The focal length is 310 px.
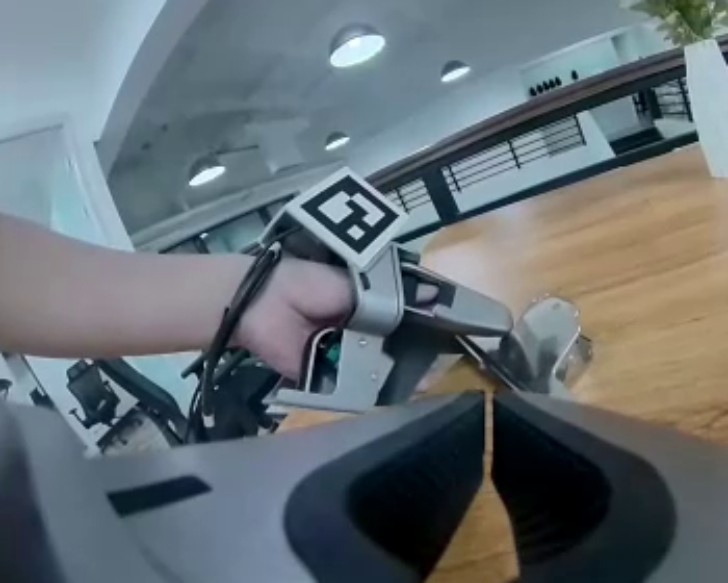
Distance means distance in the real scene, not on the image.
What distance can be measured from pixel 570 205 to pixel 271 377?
136.9cm

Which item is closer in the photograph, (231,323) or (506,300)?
(231,323)

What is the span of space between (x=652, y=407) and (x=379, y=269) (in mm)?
195

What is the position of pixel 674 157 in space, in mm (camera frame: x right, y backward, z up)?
(610, -383, 262)

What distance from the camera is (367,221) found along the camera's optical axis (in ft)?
0.71

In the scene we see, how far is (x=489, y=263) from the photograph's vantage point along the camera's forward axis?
458mm

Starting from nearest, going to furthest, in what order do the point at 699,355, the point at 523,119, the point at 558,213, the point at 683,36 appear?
the point at 699,355 → the point at 683,36 → the point at 558,213 → the point at 523,119

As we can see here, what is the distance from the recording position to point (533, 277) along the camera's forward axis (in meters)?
0.35

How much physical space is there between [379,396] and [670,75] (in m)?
0.92

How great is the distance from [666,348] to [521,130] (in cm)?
73.5

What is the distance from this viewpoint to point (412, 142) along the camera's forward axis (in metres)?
5.29

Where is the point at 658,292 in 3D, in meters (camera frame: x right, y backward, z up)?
(0.251, -0.195, -0.012)

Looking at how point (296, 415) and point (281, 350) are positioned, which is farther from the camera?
point (296, 415)

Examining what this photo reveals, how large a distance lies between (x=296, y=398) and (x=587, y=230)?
1.379 ft

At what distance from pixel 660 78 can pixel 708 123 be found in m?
0.40

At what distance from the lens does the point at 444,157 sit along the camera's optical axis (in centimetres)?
83.1

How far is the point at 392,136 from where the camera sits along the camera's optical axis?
5.44 metres

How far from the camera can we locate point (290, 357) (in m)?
0.21

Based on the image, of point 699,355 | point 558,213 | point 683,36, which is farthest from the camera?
point 558,213

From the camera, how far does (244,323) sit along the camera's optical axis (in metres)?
0.21

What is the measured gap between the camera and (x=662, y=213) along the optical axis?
10.87 inches

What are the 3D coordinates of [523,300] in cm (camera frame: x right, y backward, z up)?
(17.3, -32.1, -1.5)
